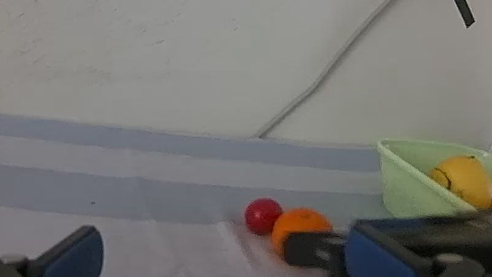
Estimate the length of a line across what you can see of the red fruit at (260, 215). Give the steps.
Real size ≈ 2.5 cm
Edges: (251, 232), (271, 198)
Size in pixels = sqrt((271 - 251)^2 + (232 - 198)^2) = 39 px
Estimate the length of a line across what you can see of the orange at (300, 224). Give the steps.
Real size ≈ 3.4 cm
Edges: (271, 239), (321, 214)
Size in pixels = sqrt((321 - 271)^2 + (239 - 214)^2) = 56 px
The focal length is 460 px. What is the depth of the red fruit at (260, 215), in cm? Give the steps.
Depth = focal length * real size / size in pixels = 460 * 2.5 / 39 = 29.5 cm
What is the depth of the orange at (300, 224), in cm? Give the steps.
Depth = focal length * real size / size in pixels = 460 * 3.4 / 56 = 27.9 cm
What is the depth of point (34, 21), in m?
0.387
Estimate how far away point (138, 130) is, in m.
0.442
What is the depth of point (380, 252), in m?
0.116
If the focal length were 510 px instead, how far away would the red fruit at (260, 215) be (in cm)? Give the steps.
Depth = focal length * real size / size in pixels = 510 * 2.5 / 39 = 32.7 cm
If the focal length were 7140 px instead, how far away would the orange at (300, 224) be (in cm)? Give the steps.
Depth = focal length * real size / size in pixels = 7140 * 3.4 / 56 = 433.5 cm
